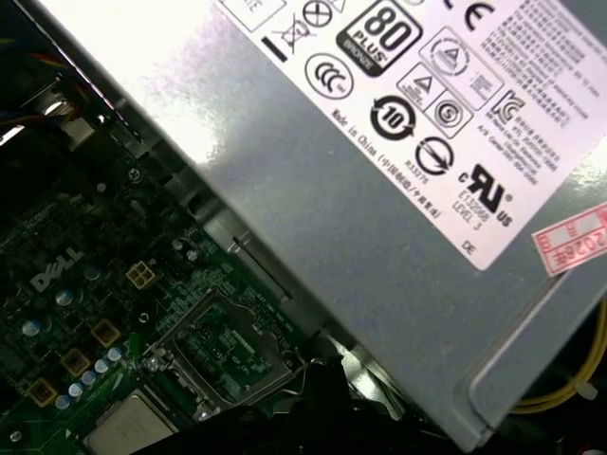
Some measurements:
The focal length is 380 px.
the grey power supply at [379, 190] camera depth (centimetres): 5.4
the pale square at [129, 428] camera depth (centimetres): 17.0
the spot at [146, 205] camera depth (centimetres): 18.9
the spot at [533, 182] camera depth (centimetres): 5.6
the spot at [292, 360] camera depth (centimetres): 18.7
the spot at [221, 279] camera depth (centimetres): 18.8
